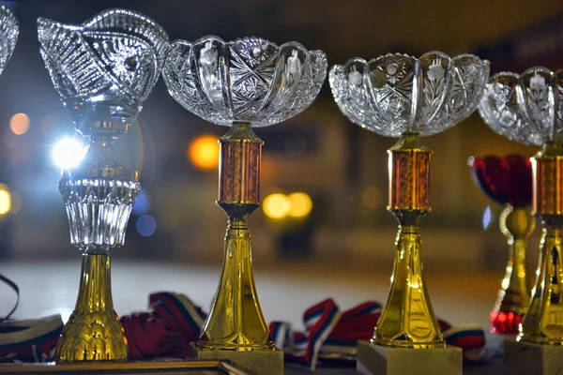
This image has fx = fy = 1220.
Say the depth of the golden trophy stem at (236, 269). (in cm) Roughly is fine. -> 120 centimetres
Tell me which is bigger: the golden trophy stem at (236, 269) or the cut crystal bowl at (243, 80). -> the golden trophy stem
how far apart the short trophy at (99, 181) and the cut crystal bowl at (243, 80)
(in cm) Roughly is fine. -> 17 centimetres
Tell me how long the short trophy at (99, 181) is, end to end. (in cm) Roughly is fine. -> 32 centimetres
